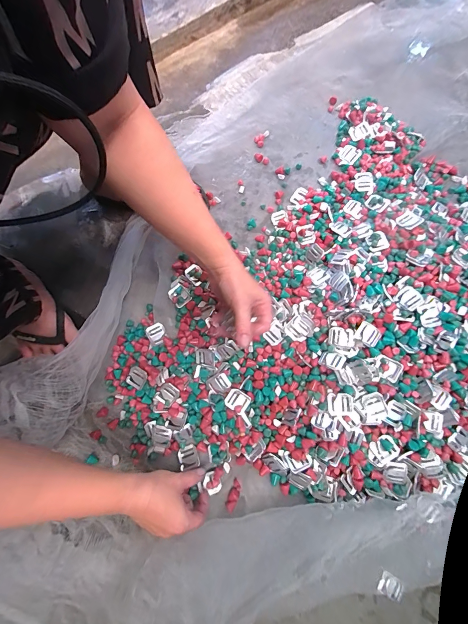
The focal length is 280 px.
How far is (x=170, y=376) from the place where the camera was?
0.46m

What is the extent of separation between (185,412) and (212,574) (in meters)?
0.20

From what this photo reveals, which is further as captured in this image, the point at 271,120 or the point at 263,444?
the point at 271,120

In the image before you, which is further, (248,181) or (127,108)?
(248,181)

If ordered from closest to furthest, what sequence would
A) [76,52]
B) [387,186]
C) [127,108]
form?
[76,52]
[127,108]
[387,186]

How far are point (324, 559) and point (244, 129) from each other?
0.70 metres

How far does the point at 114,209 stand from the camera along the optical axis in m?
0.54

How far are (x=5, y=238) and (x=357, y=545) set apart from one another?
72.8cm

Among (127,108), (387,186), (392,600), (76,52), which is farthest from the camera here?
(387,186)

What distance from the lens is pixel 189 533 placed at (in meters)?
0.37

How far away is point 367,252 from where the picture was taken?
0.47m

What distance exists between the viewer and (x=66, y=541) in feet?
1.09

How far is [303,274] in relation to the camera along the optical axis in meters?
0.48

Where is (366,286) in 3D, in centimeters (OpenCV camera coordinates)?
(21.0, -4.1, 45.0)

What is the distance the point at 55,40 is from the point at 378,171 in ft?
1.71

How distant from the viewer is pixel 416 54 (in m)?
0.60

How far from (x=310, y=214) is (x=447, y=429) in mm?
403

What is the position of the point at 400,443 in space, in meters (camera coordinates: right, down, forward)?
(0.242, 0.190, 0.412)

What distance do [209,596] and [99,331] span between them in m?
0.35

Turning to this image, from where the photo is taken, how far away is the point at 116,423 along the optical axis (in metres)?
0.45

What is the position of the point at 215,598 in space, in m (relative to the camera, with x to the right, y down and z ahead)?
(-0.021, 0.327, 0.324)

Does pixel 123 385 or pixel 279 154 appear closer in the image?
pixel 123 385

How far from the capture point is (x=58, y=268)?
0.52 meters
